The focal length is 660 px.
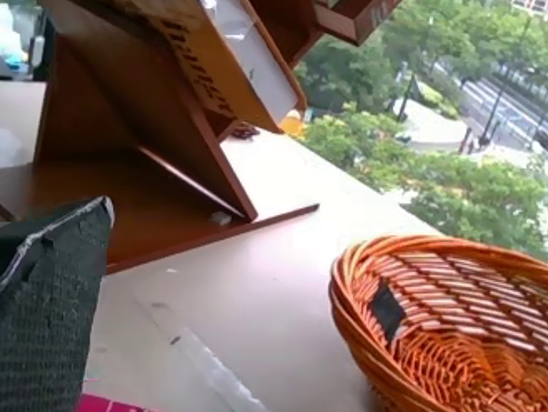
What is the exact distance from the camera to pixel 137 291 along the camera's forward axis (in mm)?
475

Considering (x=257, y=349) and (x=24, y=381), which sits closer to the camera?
(x=24, y=381)

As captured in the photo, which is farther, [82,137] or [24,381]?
[82,137]

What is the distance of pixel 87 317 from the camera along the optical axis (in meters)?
0.096

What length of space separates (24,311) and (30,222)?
0.017 m

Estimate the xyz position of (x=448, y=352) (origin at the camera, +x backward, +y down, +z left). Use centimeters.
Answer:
(-47.3, 10.2, -12.3)

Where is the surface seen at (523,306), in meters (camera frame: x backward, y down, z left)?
(-0.511, 0.076, -0.192)

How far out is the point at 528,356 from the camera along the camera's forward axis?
49.2cm

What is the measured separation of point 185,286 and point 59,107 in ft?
0.692

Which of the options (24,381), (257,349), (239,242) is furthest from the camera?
(239,242)

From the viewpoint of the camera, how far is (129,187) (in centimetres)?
59.7

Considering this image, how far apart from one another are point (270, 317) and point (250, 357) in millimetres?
48

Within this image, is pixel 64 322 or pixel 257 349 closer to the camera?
pixel 64 322

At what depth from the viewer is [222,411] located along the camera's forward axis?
39.1cm

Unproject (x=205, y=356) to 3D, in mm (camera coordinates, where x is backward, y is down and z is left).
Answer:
(-432, 95, 43)

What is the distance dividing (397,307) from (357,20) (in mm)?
223

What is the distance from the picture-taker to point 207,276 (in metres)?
0.515

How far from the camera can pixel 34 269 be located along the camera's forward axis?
7.8 centimetres

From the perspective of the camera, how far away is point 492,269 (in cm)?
52.3

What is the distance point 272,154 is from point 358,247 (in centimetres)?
32.2

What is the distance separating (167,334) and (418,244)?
0.656ft

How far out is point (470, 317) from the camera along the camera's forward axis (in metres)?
0.505

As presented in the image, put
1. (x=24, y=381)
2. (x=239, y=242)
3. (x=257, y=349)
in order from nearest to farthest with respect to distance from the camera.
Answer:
(x=24, y=381) → (x=257, y=349) → (x=239, y=242)
